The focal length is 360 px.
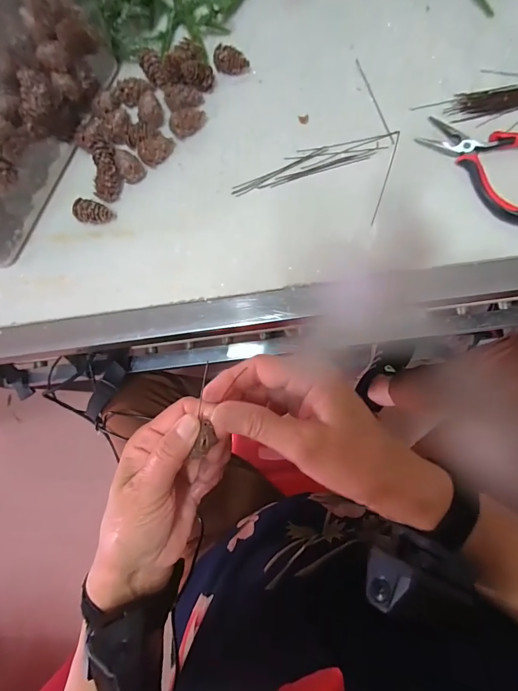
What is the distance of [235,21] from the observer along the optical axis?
383mm

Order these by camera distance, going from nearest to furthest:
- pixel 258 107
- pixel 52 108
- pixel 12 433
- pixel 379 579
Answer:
1. pixel 379 579
2. pixel 52 108
3. pixel 258 107
4. pixel 12 433

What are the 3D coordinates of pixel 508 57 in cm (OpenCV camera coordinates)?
(24.3, -28.0, 35.3)

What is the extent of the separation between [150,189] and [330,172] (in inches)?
7.03

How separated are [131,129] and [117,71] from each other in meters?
0.087

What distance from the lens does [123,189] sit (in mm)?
363

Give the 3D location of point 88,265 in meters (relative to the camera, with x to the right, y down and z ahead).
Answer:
(-0.166, -0.078, 0.355)

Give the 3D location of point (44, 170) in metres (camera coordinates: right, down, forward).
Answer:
(-0.205, -0.167, 0.347)

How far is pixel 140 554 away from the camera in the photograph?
0.227m

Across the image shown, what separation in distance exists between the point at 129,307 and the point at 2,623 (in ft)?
4.269

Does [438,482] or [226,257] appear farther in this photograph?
[226,257]

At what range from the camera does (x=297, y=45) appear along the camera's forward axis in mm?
377

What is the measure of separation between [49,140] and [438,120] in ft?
1.210

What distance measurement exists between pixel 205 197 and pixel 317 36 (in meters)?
0.208

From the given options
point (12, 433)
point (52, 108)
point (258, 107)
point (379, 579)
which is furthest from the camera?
point (12, 433)

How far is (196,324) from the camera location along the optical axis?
343mm

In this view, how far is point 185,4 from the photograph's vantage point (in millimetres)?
367

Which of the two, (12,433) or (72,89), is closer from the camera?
(72,89)

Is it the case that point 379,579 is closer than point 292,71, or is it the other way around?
point 379,579

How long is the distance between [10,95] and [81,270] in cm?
17.6

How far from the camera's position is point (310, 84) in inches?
14.55

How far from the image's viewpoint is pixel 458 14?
1.197 ft

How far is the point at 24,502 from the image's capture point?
46.19 inches
